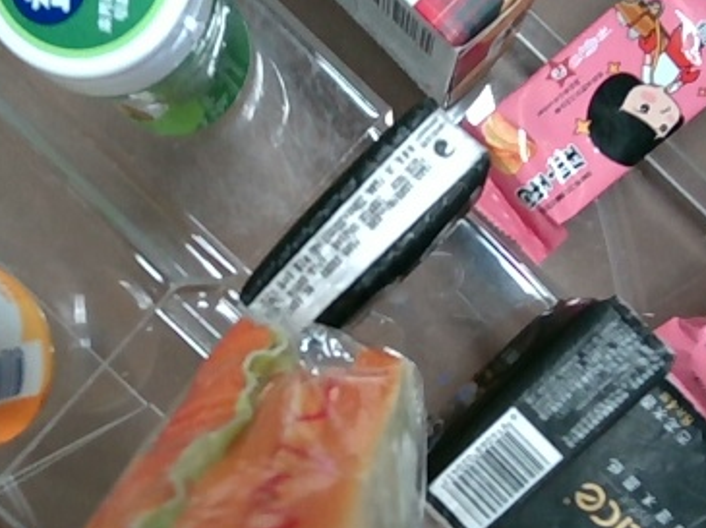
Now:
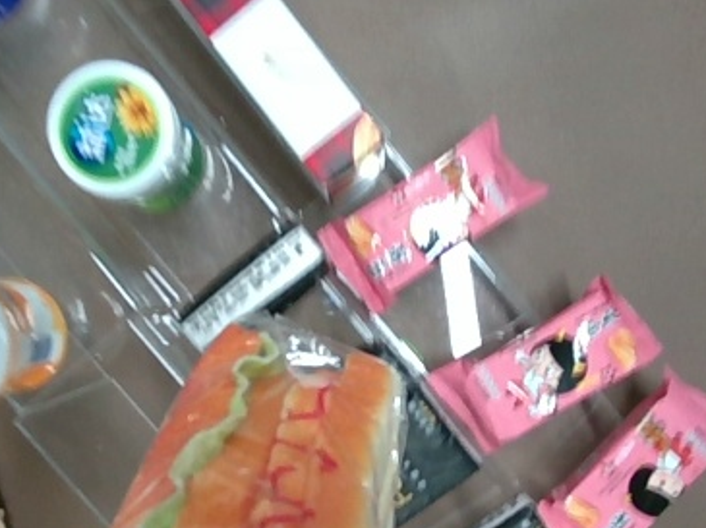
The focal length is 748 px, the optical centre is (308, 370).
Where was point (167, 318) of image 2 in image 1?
[220, 301]
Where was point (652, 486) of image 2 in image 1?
out of view
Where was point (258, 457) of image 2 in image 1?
moved
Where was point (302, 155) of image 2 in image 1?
[415, 6]
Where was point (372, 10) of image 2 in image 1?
out of view
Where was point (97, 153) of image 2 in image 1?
[61, 3]
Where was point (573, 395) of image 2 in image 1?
out of view
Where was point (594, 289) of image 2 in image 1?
out of view
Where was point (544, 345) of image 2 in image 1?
out of view
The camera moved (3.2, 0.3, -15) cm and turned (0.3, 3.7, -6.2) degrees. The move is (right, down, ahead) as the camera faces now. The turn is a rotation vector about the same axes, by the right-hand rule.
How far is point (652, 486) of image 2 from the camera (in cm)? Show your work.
In image 1: out of view, so can't triangulate
Depth by eye ≈ 43.1 cm
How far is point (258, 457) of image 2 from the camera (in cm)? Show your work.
In image 1: it moved, so can't triangulate
Depth by eye ≈ 13.4 cm
